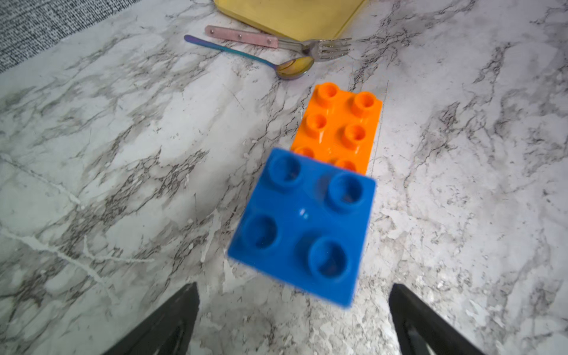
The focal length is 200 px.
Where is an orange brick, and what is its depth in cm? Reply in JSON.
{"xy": [338, 122], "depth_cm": 7.9}
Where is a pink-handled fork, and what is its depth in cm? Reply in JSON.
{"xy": [242, 36], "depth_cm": 27.2}
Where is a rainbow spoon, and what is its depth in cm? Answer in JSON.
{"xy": [246, 55], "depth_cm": 26.4}
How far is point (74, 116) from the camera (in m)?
0.235
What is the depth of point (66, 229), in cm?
18.8
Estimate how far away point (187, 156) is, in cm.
21.4
